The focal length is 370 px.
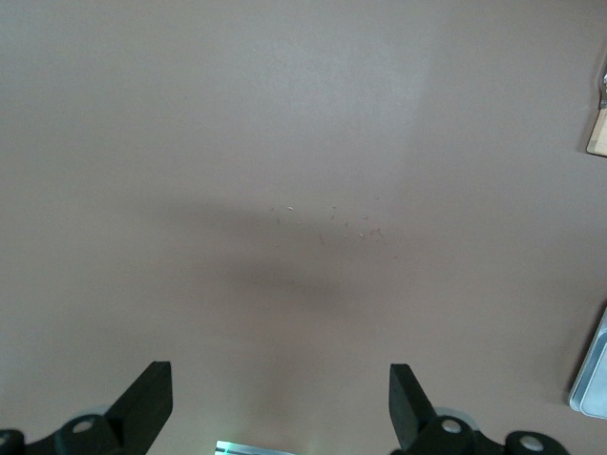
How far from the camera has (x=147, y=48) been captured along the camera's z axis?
496 millimetres

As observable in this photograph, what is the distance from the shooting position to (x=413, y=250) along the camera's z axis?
0.559 meters

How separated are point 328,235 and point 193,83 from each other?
0.935ft

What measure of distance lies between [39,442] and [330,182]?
1.520 ft

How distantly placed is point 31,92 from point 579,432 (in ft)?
3.342

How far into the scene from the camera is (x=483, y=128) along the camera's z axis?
0.518 meters

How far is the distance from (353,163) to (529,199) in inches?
10.49

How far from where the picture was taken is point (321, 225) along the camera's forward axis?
1.808 ft

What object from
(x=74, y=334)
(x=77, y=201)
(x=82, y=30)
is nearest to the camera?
(x=82, y=30)

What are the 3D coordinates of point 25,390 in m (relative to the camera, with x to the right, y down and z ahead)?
(-0.469, 0.275, 0.618)

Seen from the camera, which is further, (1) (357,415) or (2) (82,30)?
(1) (357,415)

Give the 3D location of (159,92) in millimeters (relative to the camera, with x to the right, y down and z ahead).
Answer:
(-197, -186, 509)

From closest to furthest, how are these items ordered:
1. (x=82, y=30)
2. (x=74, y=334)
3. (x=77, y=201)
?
(x=82, y=30), (x=77, y=201), (x=74, y=334)

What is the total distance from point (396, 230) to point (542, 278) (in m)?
0.245

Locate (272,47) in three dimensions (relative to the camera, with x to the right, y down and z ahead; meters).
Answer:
(-0.041, -0.241, 0.495)

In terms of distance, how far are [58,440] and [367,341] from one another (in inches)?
21.15

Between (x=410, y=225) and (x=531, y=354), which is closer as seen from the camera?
(x=410, y=225)

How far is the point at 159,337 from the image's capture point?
594 millimetres

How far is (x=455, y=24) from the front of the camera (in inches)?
19.19

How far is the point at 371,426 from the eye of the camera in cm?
63.0

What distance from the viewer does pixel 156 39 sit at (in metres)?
0.494

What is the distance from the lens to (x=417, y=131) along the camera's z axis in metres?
0.519

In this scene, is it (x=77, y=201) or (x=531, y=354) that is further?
(x=531, y=354)
